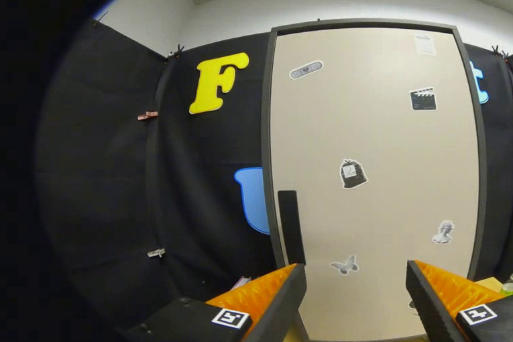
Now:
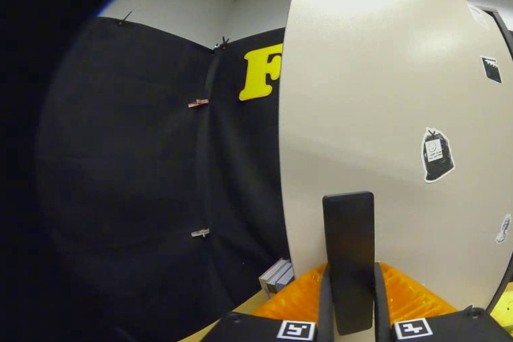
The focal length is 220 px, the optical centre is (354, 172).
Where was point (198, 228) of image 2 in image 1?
[154, 248]
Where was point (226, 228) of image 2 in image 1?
[181, 247]
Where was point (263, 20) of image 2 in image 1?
[220, 28]
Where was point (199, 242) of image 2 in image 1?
[156, 262]
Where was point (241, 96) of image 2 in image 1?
[191, 110]
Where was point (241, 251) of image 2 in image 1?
[199, 270]
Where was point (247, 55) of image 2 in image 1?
[200, 65]
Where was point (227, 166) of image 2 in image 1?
[177, 183]
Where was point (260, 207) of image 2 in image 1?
[212, 224]
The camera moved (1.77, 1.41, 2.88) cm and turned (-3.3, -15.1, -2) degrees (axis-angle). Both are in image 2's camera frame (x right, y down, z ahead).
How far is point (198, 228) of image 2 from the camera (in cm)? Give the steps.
Match in image 1: (154, 248)
Lens distortion: too large to triangulate
Depth by eye ≈ 80.1 cm
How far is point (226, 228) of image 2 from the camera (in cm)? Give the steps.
Match in image 1: (181, 247)
Lens distortion: too large to triangulate
Depth by eye ≈ 84.1 cm
